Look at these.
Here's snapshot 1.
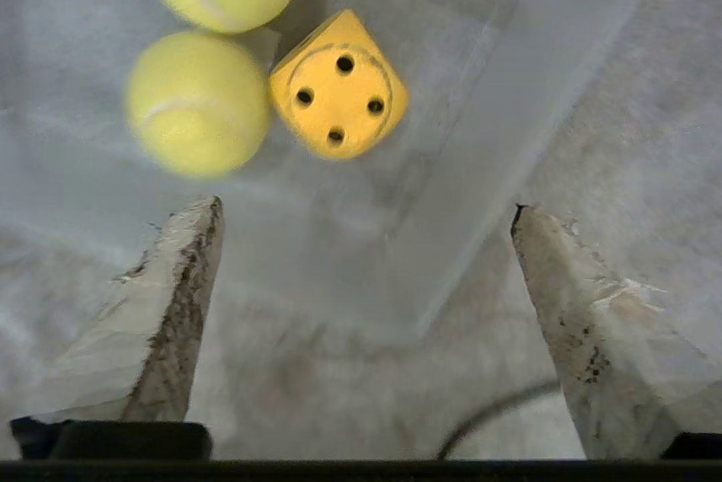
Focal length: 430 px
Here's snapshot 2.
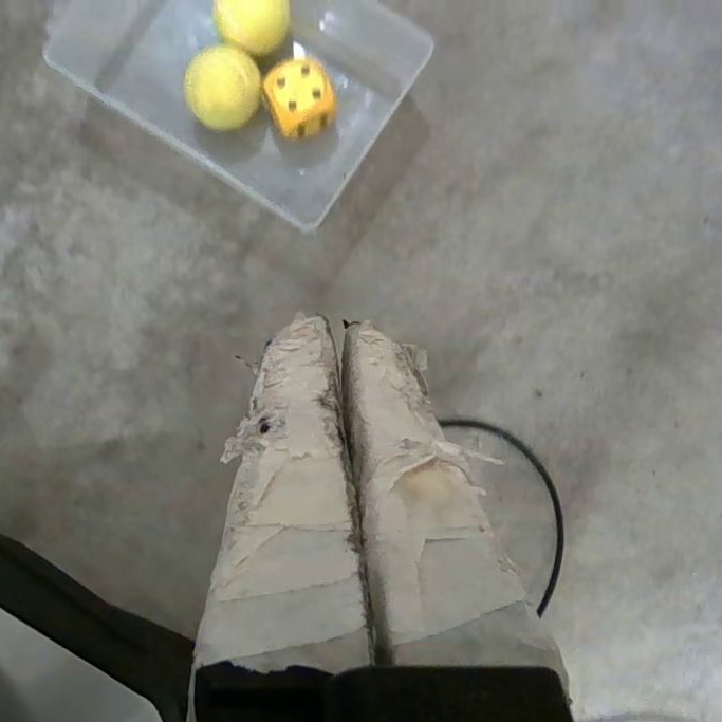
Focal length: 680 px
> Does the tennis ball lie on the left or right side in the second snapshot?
Left.
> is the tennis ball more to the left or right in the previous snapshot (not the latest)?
Left.
